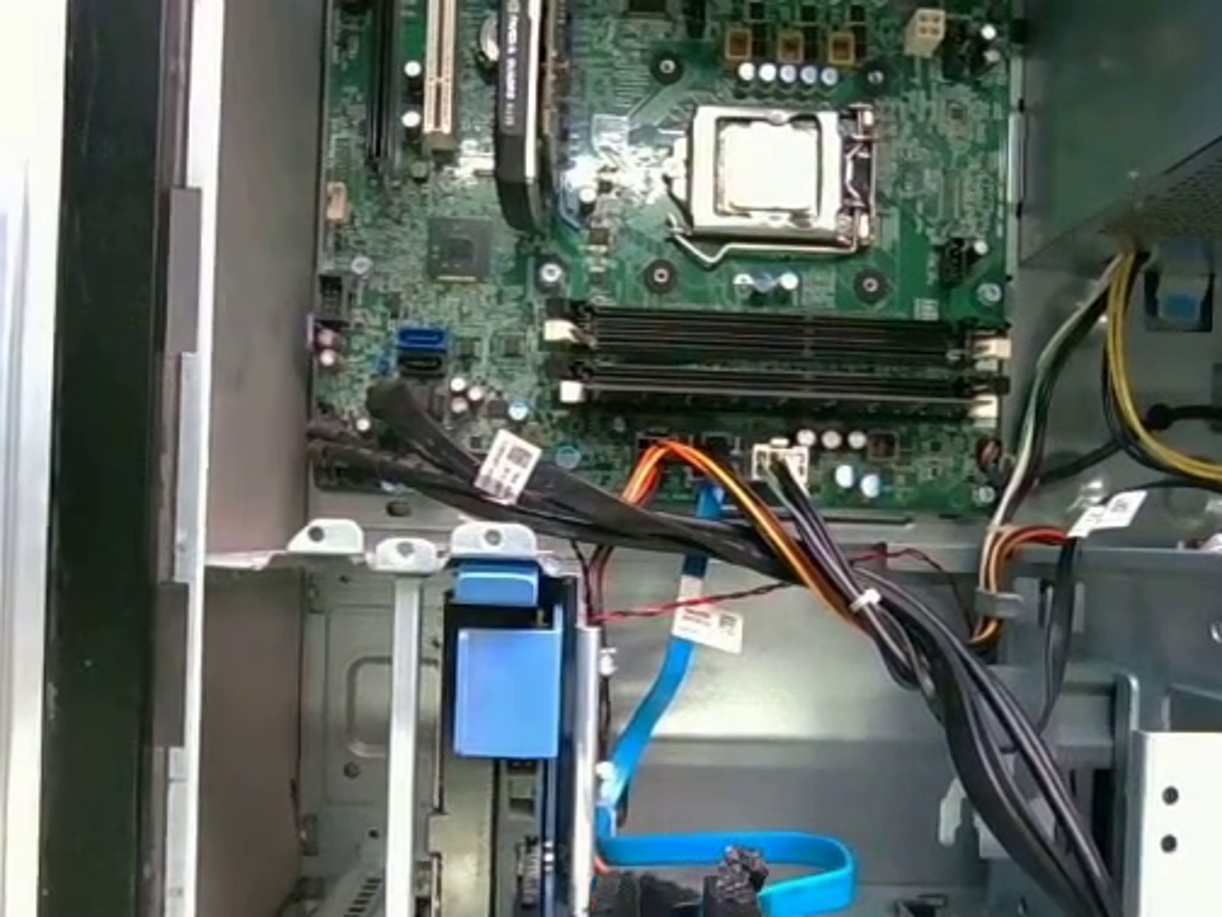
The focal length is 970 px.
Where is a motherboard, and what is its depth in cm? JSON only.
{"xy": [655, 192], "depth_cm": 33.8}
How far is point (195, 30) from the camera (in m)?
0.183
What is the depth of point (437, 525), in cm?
34.1
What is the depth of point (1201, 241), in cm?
31.9
